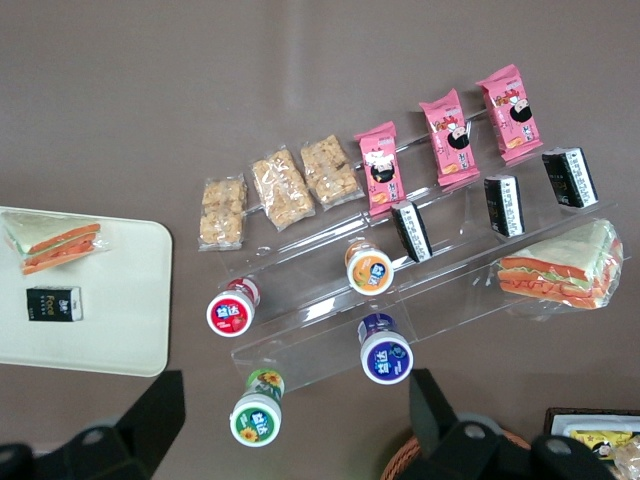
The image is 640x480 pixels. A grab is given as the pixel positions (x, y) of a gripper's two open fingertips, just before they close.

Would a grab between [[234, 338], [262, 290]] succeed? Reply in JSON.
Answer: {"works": true}

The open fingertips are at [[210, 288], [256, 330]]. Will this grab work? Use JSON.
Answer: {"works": true}

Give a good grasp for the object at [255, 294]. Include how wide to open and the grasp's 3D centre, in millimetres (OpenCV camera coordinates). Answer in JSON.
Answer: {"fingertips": [[210, 290], [259, 324]], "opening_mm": 75, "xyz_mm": [-115, 86, 496]}

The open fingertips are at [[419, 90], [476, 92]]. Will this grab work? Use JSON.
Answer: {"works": false, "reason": "off_balance"}

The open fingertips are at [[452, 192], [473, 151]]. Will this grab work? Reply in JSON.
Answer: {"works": false, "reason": "blocked"}

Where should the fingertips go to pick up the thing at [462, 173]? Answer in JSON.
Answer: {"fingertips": [[423, 166], [468, 127]]}

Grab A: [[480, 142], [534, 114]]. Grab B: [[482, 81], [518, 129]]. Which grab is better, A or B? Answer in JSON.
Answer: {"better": "A", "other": "too_narrow"}

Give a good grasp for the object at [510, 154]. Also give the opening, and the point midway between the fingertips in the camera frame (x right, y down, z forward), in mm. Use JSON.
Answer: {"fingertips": [[475, 125], [529, 95]], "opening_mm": 89, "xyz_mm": [261, -191, 561]}

